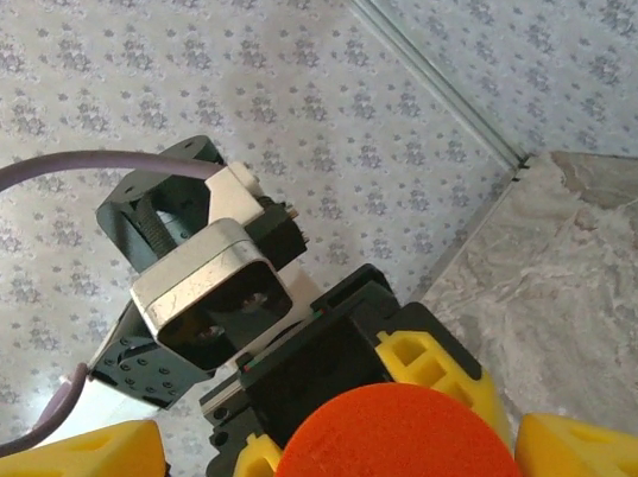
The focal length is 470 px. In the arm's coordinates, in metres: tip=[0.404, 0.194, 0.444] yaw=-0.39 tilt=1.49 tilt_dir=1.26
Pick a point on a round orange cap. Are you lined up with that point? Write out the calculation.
Round orange cap: at (398, 471)
Going straight down, the gripper lands at: (339, 439)
Offset right in the picture: about 0.010 m
Offset up in the picture: about -0.010 m
Picture right, in the arm's axes = (cos(yaw), sin(yaw)) = (cos(-0.39), sin(-0.39)) = (0.925, -0.380)
Picture up, in the arm's axes = (-sin(yaw), cos(yaw)) = (0.380, 0.925)
Move = offset right * picture right + offset up * picture up = 0.010 * (0.925, -0.380) + (-0.010) * (0.380, 0.925) = (0.005, -0.013) m
Goal = tip + move = (0.404, 0.194) + (0.005, -0.013) = (0.409, 0.181) m
Length of the move = sqrt(0.005^2 + (-0.013)^2) = 0.014 m
Lined up (within 0.02 m)? 0.014 < 0.02, so yes
